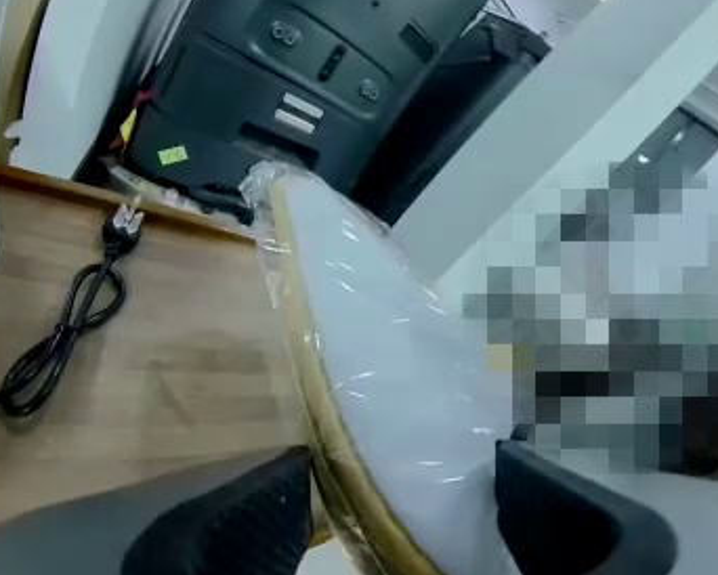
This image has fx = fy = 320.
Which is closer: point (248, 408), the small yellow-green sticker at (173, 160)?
Point (248, 408)
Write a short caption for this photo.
Gripper with a plastic-wrapped object
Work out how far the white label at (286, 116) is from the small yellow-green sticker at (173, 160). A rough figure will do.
10 inches
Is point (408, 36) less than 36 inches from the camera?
Yes
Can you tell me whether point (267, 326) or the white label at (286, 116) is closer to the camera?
Point (267, 326)
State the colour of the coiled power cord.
The coiled power cord is black.
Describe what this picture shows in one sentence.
A gripper's two dark jaws are around a white, gold-edged object in clear plastic wrap, beside a wooden surface with a coiled power cord and a dark case-like object behind it.
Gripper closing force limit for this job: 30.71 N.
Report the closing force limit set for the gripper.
30.71 N
